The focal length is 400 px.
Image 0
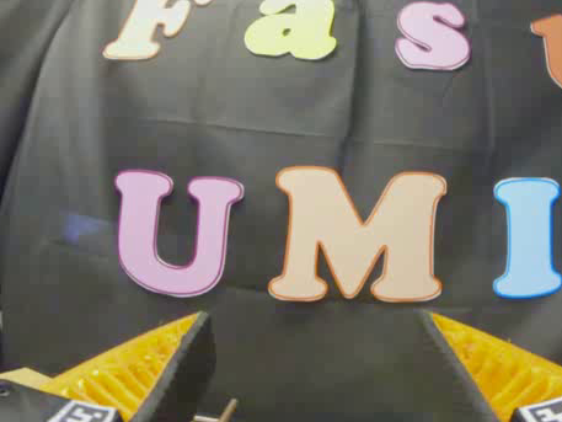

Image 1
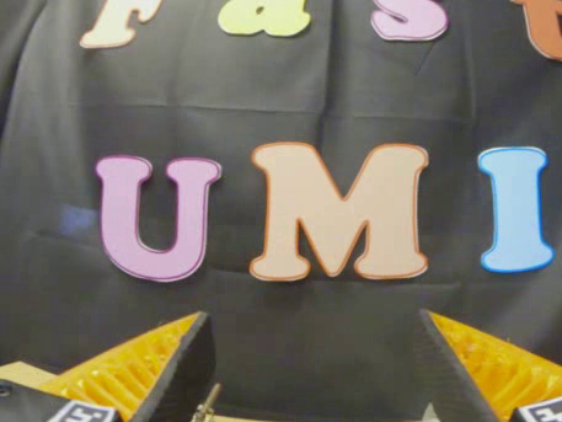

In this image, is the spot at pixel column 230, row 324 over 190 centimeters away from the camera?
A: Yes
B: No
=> B
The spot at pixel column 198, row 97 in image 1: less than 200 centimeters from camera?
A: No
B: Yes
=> B
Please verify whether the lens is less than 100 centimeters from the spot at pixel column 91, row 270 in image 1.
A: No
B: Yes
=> B
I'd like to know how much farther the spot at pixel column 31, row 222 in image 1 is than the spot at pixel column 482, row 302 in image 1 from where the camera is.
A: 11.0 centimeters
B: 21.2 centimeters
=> A
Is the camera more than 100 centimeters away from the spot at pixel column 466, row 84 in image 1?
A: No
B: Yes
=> A
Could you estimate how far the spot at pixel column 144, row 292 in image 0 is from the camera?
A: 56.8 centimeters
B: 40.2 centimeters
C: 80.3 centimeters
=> C
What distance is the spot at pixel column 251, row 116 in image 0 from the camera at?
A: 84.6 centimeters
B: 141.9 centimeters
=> A
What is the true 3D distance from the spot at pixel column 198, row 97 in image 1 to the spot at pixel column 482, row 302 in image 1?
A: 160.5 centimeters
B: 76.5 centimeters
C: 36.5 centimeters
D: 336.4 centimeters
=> B
